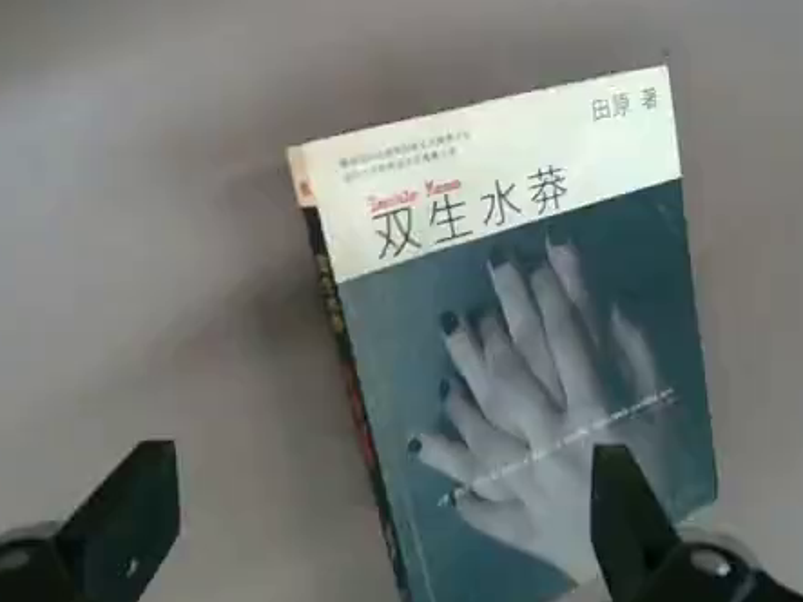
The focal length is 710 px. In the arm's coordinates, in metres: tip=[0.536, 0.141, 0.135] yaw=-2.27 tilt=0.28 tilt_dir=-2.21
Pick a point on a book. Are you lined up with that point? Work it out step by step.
Book: at (506, 361)
Where the gripper would land: (317, 314)
Error right in the image ~ 0.072 m
Error up in the image ~ -0.018 m
Image right, in the arm's axes = (cos(yaw), sin(yaw)) = (cos(-2.27), sin(-2.27)) = (-0.644, -0.765)
Image up, in the arm's axes = (-sin(yaw), cos(yaw)) = (0.765, -0.644)
Move = error right * image right + error up * image up = 0.072 * (-0.644, -0.765) + (-0.018) * (0.765, -0.644) = (-0.060, -0.043) m
Target = tip + move = (0.536, 0.141) + (-0.060, -0.043) = (0.476, 0.098) m
Length of the move = sqrt((-0.060)**2 + (-0.043)**2) = 0.074 m
Lined up (within 0.02 m)? 0.074 >= 0.02, so no
